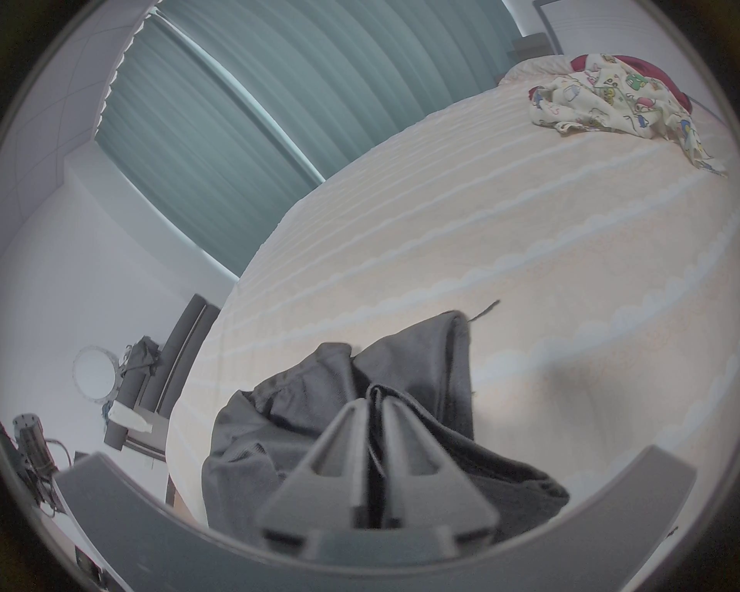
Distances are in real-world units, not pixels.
| Euclidean distance the spot at pixel (542, 304) to the spot at pixel (262, 398) | 25.7cm. |
| measured depth of the spot at pixel (431, 161) | 35.3cm. |
| the spot at pixel (497, 175) distance from the spot at pixel (541, 237) | 13.5cm. |
| the spot at pixel (262, 398) distance from viewpoint | 17.9cm. |
| the spot at pixel (431, 161) ↔ the spot at pixel (502, 413) distance | 43.5cm. |
| the spot at pixel (495, 401) camera depth | 9.5cm. |
| camera range to the spot at pixel (502, 413) | 8.8cm. |
